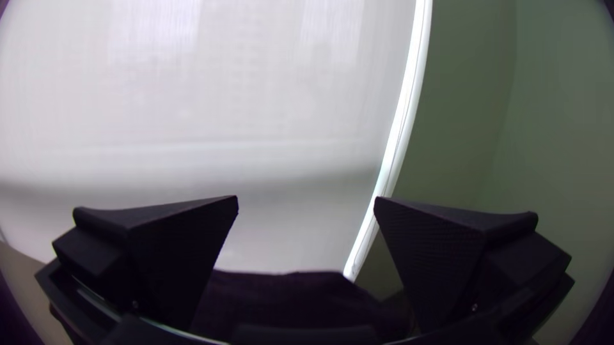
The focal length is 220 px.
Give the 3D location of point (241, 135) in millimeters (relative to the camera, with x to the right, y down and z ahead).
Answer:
(-100, -16, 322)

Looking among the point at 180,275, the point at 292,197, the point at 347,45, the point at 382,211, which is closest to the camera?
the point at 180,275

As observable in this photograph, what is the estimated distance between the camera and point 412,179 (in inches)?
19.09

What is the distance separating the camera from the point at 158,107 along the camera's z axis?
0.822 ft

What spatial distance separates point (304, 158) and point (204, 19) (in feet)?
0.905

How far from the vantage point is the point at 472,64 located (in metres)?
0.404

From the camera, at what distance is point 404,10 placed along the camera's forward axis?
1.160 feet

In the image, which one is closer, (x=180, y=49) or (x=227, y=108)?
(x=180, y=49)

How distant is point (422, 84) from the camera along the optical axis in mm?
423

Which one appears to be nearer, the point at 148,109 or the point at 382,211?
the point at 382,211

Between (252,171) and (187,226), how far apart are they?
0.292 m

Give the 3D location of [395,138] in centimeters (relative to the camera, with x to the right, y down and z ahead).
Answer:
(19.9, -1.7, 46.9)

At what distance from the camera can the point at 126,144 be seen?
0.244 m

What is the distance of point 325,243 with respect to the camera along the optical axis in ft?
1.658

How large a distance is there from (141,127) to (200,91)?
0.343 ft

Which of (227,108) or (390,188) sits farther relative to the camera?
(390,188)

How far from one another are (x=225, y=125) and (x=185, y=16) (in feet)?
0.559

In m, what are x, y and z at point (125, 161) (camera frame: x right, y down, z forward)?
(-0.277, 0.023, 0.249)

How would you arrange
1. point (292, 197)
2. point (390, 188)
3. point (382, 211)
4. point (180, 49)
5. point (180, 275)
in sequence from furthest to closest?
point (390, 188) > point (292, 197) > point (180, 49) > point (382, 211) > point (180, 275)

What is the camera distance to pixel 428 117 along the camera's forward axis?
438mm

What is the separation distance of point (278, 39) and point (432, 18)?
1.156 feet

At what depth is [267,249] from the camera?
428 millimetres

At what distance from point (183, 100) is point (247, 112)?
96mm
